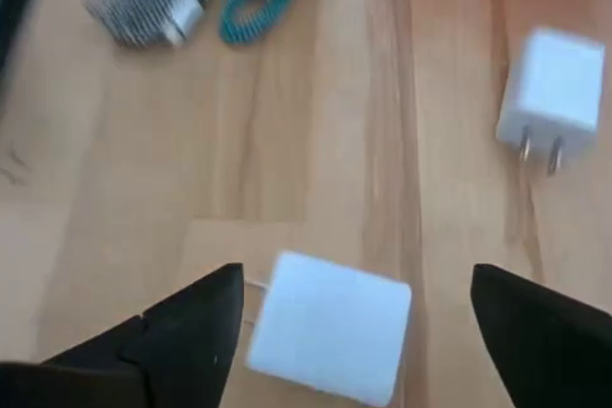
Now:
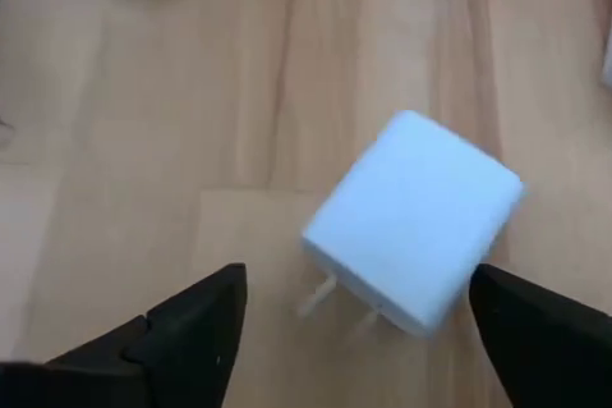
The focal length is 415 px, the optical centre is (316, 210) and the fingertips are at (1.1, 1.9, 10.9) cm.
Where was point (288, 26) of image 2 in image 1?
[255, 90]
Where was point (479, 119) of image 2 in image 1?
[404, 167]
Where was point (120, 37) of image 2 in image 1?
[119, 94]
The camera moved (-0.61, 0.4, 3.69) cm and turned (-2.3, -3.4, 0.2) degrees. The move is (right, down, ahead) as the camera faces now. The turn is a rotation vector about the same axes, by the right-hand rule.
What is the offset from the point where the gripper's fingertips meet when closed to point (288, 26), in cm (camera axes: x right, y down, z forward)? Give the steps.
Same point in image 1: (255, 90)
Lens distortion: small
Without the rotation = (255, 90) rotated by (2.3, 3.4, -0.2) degrees = (279, 73)
Shift in y = 73 - 26 = 47 px
Pixels from centre = 73 - 210 = -137 px
Depth = (focal length · move down - pixels from centre · move ahead) / shift = (415 · 0.4 - (-137) · 3.69) / 47 = (166 - (-505.53)) / 47 = 671.53 / 47 = 14.3 cm
Right of the camera = (x - centre x) · depth / focal length = (288 - 316) · 14.3 / 415 = -1.0 cm
Down from the camera = (y - centre y) · depth / focal length = (26 - 210) · 14.3 / 415 = -6.3 cm
From the fingertips = (right, down, depth) - fingertips = (-1.0, -6.3, 14.3) - (1.1, 1.9, 10.9) = (-2.1, -8.2, 3.4) cm
Is that point where the fingertips would close? no
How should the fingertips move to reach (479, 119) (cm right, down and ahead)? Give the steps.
Same point in image 1: (404, 167)
Lens distortion: small
Without the rotation = (404, 167) rotated by (2.3, 3.4, -0.2) degrees = (430, 149)
Shift in x = 430 - 479 = -49 px
Pixels from centre = 430 - 316 = 114 px
Depth = (focal length · move right - pixels from centre · move ahead) / shift = (415 · (-0.61) - 114 · 3.69) / (-49) = (-253.15 - 420.66) / (-49) = -673.81 / (-49) = 13.8 cm
Right of the camera = (x - centre x) · depth / focal length = (479 - 316) · 13.8 / 415 = 5.4 cm
Down from the camera = (y - centre y) · depth / focal length = (119 - 210) · 13.8 / 415 = -3.0 cm
From the fingertips = (right, down, depth) - fingertips = (5.4, -3.0, 13.8) - (1.1, 1.9, 10.9) = (4.3, -4.9, 2.9) cm
Is that point where the fingertips would close? no
